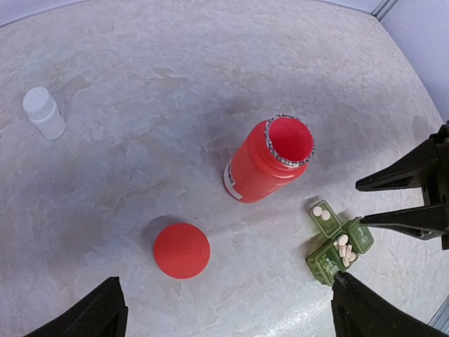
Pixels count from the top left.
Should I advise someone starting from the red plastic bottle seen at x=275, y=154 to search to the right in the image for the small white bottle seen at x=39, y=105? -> no
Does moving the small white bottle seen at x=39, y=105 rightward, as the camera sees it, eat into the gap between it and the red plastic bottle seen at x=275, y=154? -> yes
